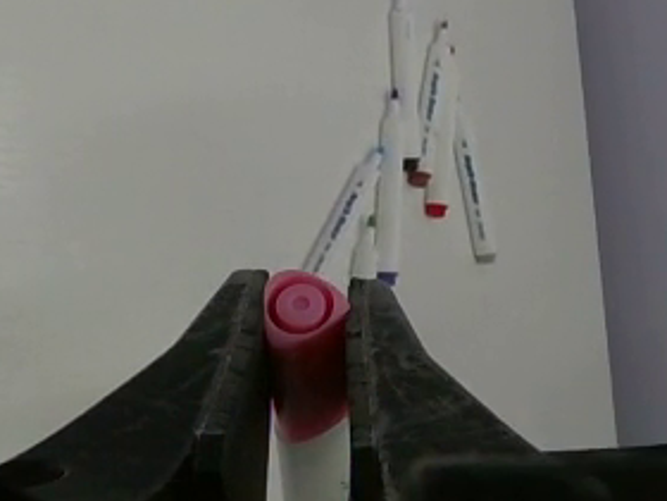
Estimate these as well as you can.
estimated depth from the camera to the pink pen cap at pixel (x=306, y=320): 0.127m
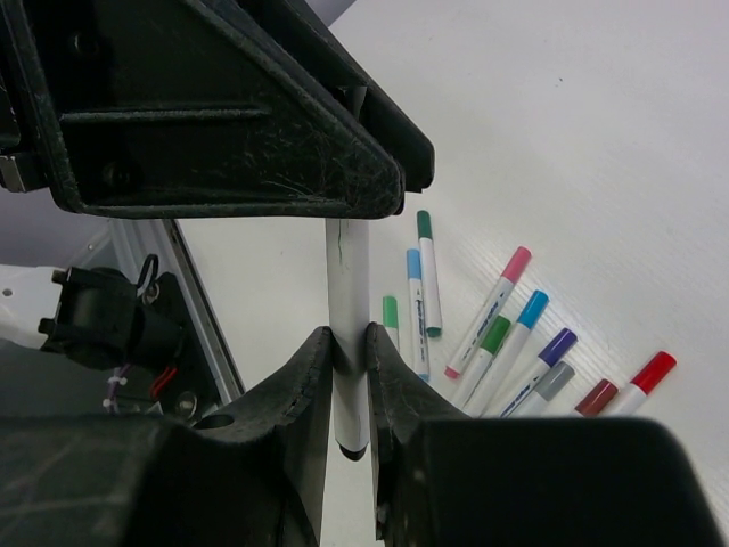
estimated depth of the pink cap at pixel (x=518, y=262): 0.366m
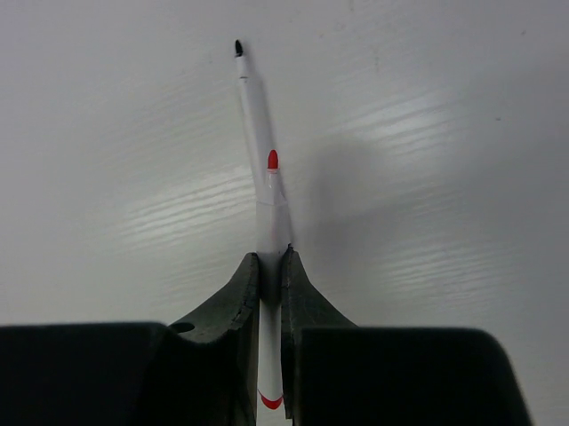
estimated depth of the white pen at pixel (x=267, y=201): 0.181m
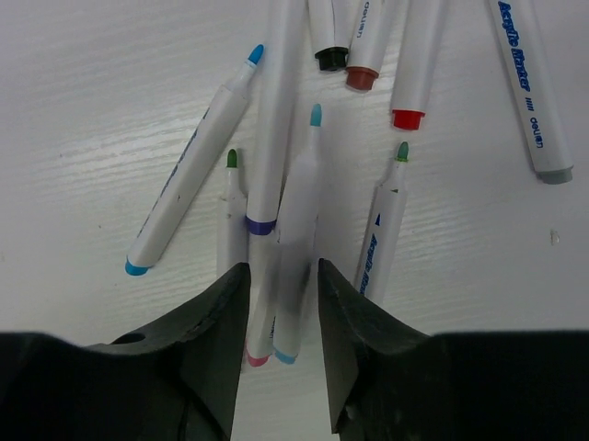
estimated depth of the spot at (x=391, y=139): 0.149m
